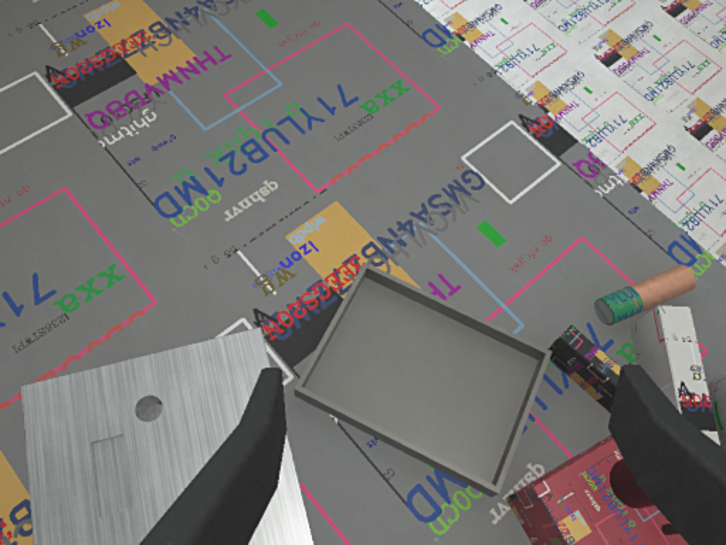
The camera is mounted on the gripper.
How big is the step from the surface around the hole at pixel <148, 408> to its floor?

approximately 1.7 cm

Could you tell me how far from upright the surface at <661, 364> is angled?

approximately 0°

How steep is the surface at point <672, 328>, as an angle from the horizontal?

approximately 1°

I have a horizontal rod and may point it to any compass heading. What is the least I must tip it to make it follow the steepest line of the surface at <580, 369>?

approximately 90°

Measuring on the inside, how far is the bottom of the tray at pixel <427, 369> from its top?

approximately 1.4 cm

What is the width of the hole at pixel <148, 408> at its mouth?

approximately 1.3 cm

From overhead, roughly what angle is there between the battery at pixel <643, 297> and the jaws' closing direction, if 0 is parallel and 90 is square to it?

approximately 23°

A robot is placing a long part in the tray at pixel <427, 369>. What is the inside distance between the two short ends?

approximately 11.9 cm

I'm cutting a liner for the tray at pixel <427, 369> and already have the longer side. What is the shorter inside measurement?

approximately 8.4 cm

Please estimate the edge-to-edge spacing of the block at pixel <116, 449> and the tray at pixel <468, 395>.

approximately 1.1 cm

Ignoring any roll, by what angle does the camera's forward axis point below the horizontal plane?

approximately 64°

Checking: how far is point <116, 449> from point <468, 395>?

approximately 19.6 cm

